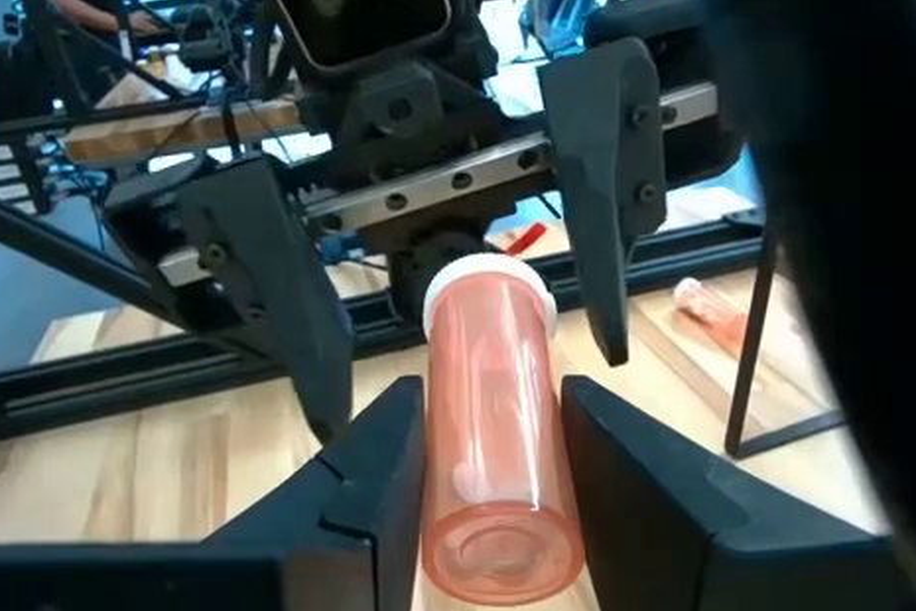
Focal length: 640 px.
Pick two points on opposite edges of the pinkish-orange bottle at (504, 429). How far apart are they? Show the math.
Physical size: about 1.9 cm
Opposite edges: (428, 429), (560, 429)
Size in pixels = 560 - 428 = 132 px
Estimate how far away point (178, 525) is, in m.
0.39
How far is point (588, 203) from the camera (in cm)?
13.7
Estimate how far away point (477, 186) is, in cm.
18.7
